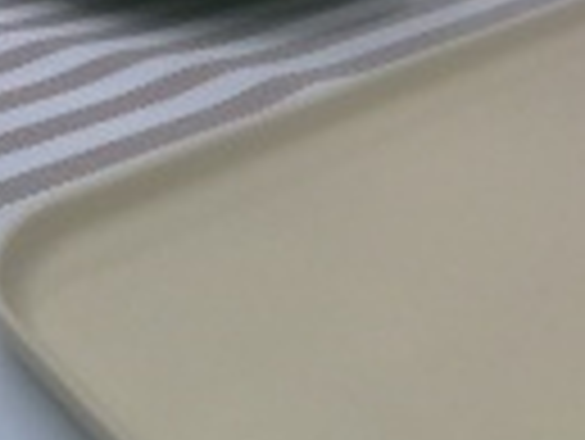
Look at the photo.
camera-to-empty beige tray at [569, 288] distance: 260 millimeters
pixel [11, 365] depth from viewpoint: 219 millimeters
sensor-to-pixel [355, 165] distance: 295 millimeters
pixel [297, 233] camera distance: 266 millimeters
range to pixel [464, 102]: 337 millimeters
pixel [120, 74] distance from lens: 332 millimeters
far object pixel [201, 242] vs pixel [319, 396]: Pixel [201, 242]
